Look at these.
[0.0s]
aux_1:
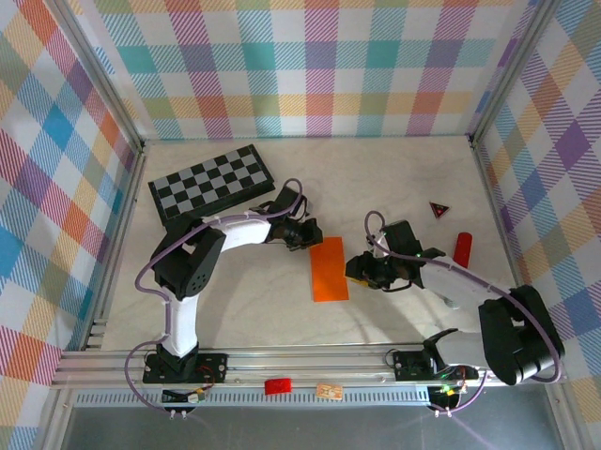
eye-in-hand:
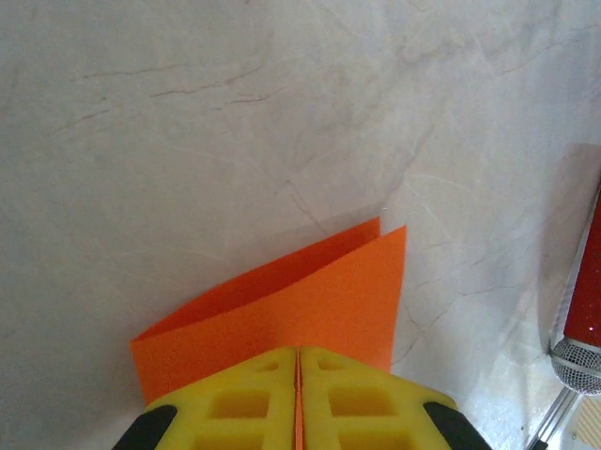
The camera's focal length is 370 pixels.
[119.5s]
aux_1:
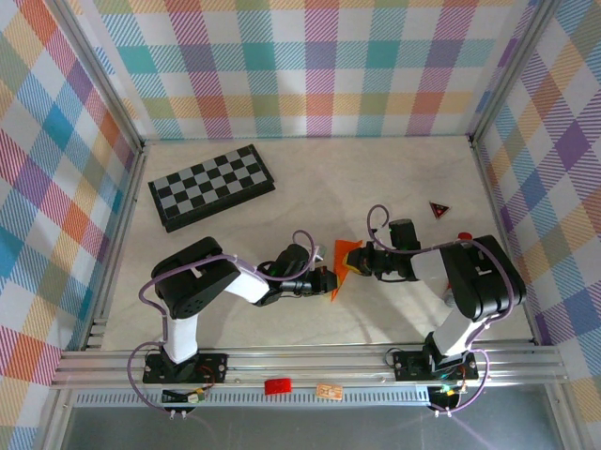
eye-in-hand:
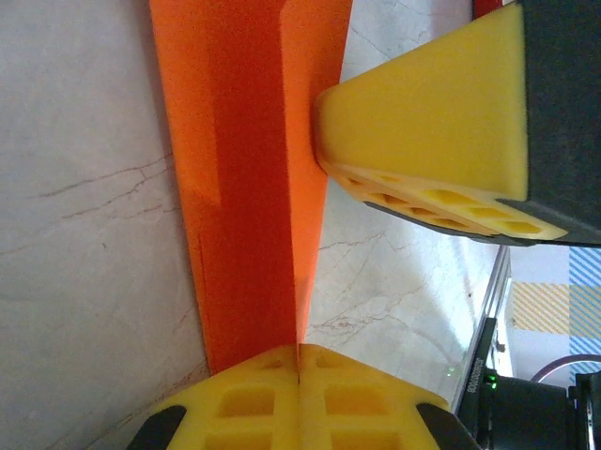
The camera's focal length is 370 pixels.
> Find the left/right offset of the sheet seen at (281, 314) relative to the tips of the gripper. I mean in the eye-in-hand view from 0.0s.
Left: 0.2 inches
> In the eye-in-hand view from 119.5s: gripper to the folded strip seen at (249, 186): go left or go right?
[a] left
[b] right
a
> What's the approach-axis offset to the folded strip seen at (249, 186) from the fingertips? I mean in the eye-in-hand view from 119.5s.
0.3 inches
